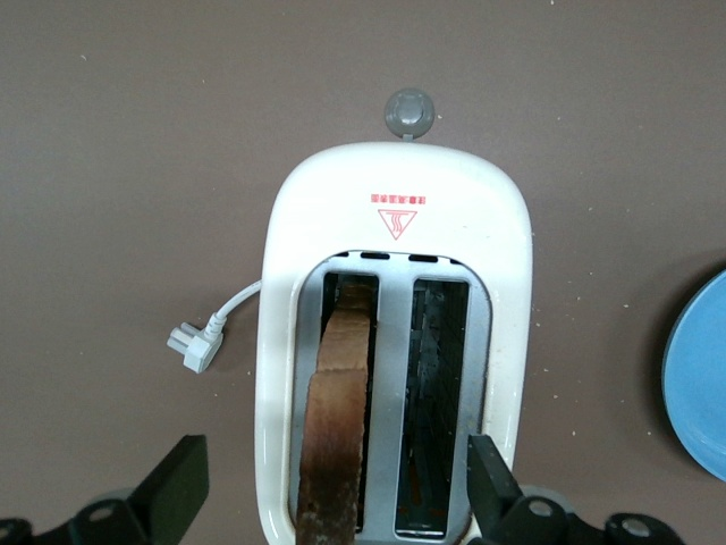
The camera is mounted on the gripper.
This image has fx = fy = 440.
Quick one: depth of point column 211, row 274?
=> 14.4 inches
Which has more distance from the camera: point column 651, row 307 or point column 483, row 500?
=> Point column 651, row 307
Give me the depth of point column 647, row 319.
=> 14.1 inches
Between point column 597, row 319 and point column 146, row 450, what's the distance?
=> 15.8 inches
Depth to point column 67, row 281, please.
=> 14.6 inches
Camera-to-point column 146, row 450 range?
=> 15.1 inches
Point column 597, row 319 is how far from the camera?
=> 14.1 inches
Checking: how far is point column 483, row 500 from point column 651, row 307?
=> 12.0 inches
